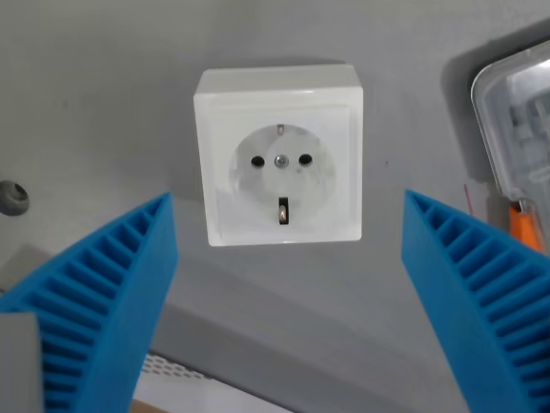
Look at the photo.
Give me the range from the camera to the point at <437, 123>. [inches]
Looks like 10.0 in.
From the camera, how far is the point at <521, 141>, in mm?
Depth: 240 mm.
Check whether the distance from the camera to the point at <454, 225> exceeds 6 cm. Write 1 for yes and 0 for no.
1
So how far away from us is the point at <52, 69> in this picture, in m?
I'd say 0.248 m.
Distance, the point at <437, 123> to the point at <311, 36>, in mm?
Roughly 68 mm.
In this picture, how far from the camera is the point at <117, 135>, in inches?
Close to 10.2 in.
